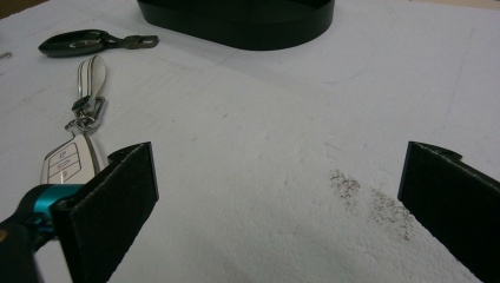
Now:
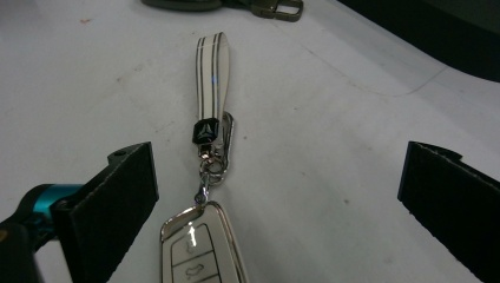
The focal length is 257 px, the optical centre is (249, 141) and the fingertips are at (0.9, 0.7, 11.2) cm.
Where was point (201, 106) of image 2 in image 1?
[80, 93]
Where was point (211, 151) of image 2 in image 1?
[83, 111]
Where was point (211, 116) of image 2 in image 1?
[86, 95]
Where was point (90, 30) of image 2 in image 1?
[4, 78]
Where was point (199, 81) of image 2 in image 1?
[79, 81]
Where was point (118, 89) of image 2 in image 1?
[24, 104]
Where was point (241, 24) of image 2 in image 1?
[117, 55]
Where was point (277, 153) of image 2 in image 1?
[133, 109]
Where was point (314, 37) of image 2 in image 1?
[164, 52]
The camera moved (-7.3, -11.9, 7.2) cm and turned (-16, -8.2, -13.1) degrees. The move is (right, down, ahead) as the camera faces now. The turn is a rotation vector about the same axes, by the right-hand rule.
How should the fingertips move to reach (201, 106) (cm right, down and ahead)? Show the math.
In image 1: (80, 93)
Lens distortion: small
With the camera's turn undone = (80, 93) rotated by (16, 8.2, 13.1) degrees = (136, -16)
Shift in y = -16 − 106 = -122 px
Pixels from centre = -16 − 141 = -157 px
Depth = (focal length × move down − pixels from centre × move ahead) / shift = (257 × (-11.9) − (-157) × 7.2) / (-122) = (-3058.3 − (-1130.4)) / (-122) = -1927.9 / (-122) = 15.8 cm
Right of the camera = (x − centre x) × depth / focal length = (201 − 249) × 15.8 / 257 = -3.0 cm
Down from the camera = (y − centre y) × depth / focal length = (106 − 141) × 15.8 / 257 = -2.2 cm
From the fingertips = (right, down, depth) − fingertips = (-3.0, -2.2, 15.8) − (0.9, 0.7, 11.2) = (-3.9, -2.9, 4.6) cm
Between the fingers? no
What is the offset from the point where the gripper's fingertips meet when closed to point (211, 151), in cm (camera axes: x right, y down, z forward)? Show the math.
In image 1: (83, 111)
Lens distortion: small
With the camera's turn undone = (83, 111) rotated by (16, 8.2, 13.1) degrees = (138, 5)
Shift in y = 5 − 151 = -146 px
Pixels from centre = 5 − 141 = -136 px
Depth = (focal length × move down − pixels from centre × move ahead) / shift = (257 × (-11.9) − (-136) × 7.2) / (-146) = (-3058.3 − (-979.2)) / (-146) = -2079.1 / (-146) = 14.2 cm
Right of the camera = (x − centre x) × depth / focal length = (211 − 249) × 14.2 / 257 = -2.1 cm
Down from the camera = (y − centre y) × depth / focal length = (151 − 141) × 14.2 / 257 = 0.6 cm
From the fingertips = (right, down, depth) − fingertips = (-2.1, 0.6, 14.2) − (0.9, 0.7, 11.2) = (-3.0, -0.1, 3.0) cm
Between the fingers? no
